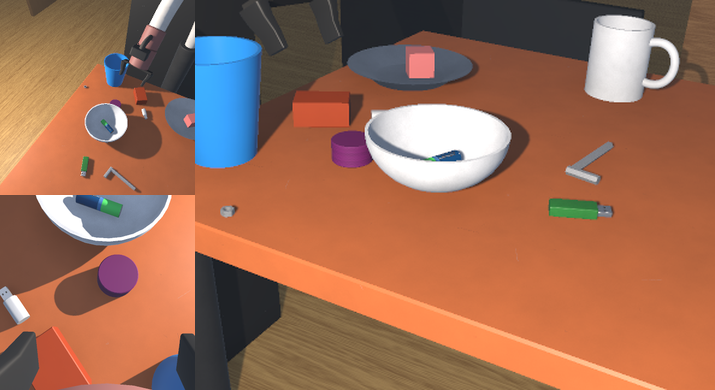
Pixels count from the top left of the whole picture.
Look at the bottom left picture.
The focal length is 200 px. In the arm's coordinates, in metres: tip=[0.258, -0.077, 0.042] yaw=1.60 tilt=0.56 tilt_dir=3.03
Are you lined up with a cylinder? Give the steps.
Cylinder: pixel (117, 275)
Where the gripper would land: (99, 342)
Gap right in the image: about 0.015 m
Gap up in the image: about 0.062 m
Image right, in the arm's axes = (cos(yaw), sin(yaw)) = (cos(1.60), sin(1.60)) = (-0.029, 1.000)
Image up, in the arm's axes = (-sin(yaw), cos(yaw)) = (-1.000, -0.029)
Move = gap right * image right + gap up * image up = 0.015 * (-0.029, 1.000) + 0.062 * (-1.000, -0.029) = (-0.062, 0.013) m
New position = tip + move = (0.258, -0.077) + (-0.062, 0.013) = (0.196, -0.064) m
Length of the move = sqrt((-0.062)^2 + 0.013^2) = 0.063 m
Lined up (within 0.02 m)? 0.063 >= 0.02, so no
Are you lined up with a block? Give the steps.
Block: pixel (57, 364)
Where the gripper would land: (99, 342)
Gap right in the image: about -0.033 m
Gap up in the image: about -0.015 m
Image right, in the arm's axes = (cos(yaw), sin(yaw)) = (cos(1.60), sin(1.60)) = (-0.029, 1.000)
Image up, in the arm's axes = (-sin(yaw), cos(yaw)) = (-1.000, -0.029)
Move = gap right * image right + gap up * image up = -0.033 * (-0.029, 1.000) + (-0.015) * (-1.000, -0.029) = (0.016, -0.033) m
New position = tip + move = (0.258, -0.077) + (0.016, -0.033) = (0.274, -0.110) m
Length of the move = sqrt(0.016^2 + (-0.033)^2) = 0.037 m
Lined up (within 0.02 m)? 0.037 >= 0.02, so no
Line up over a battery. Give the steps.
Battery: pixel (98, 203)
Where the gripper would land: (99, 342)
Gap right in the image: about -0.004 m
Gap up in the image: about 0.141 m
Image right, in the arm's axes = (cos(yaw), sin(yaw)) = (cos(1.60), sin(1.60)) = (-0.029, 1.000)
Image up, in the arm's axes = (-sin(yaw), cos(yaw)) = (-1.000, -0.029)
Move = gap right * image right + gap up * image up = -0.004 * (-0.029, 1.000) + 0.141 * (-1.000, -0.029) = (-0.141, -0.008) m
New position = tip + move = (0.258, -0.077) + (-0.141, -0.008) = (0.117, -0.085) m
Length of the move = sqrt((-0.141)^2 + (-0.008)^2) = 0.141 m
Already lined up (within 0.02 m)? 0.141 >= 0.02, so no
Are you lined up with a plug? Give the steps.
Plug: pixel (13, 306)
Where the gripper would land: (99, 342)
Gap right in the image: about -0.079 m
Gap up in the image: about 0.032 m
Image right, in the arm's axes = (cos(yaw), sin(yaw)) = (cos(1.60), sin(1.60)) = (-0.029, 1.000)
Image up, in the arm's axes = (-sin(yaw), cos(yaw)) = (-1.000, -0.029)
Move = gap right * image right + gap up * image up = -0.079 * (-0.029, 1.000) + 0.032 * (-1.000, -0.029) = (-0.030, -0.080) m
New position = tip + move = (0.258, -0.077) + (-0.030, -0.080) = (0.228, -0.157) m
Length of the move = sqrt((-0.030)^2 + (-0.080)^2) = 0.085 m
Lined up (within 0.02 m)? 0.085 >= 0.02, so no
